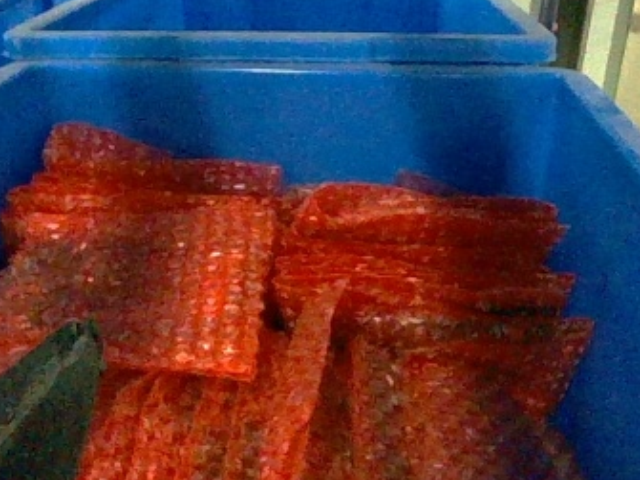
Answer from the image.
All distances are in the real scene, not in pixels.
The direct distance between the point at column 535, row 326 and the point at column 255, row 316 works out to 14 cm.
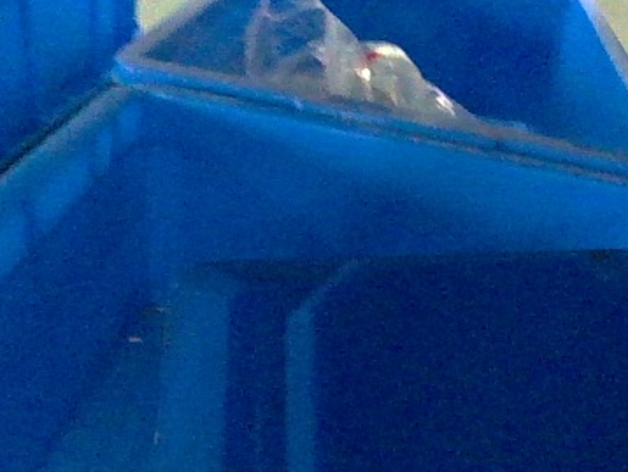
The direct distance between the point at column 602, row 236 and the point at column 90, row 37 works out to 59 cm.
